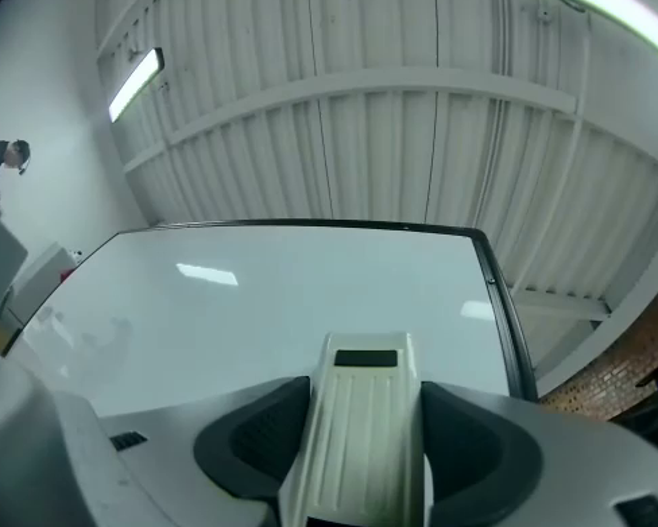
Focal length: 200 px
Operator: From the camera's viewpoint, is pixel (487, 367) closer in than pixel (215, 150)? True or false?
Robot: True.
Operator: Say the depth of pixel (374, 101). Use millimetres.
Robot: 1019 millimetres.
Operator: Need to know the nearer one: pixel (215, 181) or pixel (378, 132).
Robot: Pixel (378, 132).
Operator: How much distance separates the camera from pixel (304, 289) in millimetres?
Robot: 161 millimetres.
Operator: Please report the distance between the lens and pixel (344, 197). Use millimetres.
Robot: 1463 millimetres.
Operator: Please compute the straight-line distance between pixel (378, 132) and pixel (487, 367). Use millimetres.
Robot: 1356 millimetres.
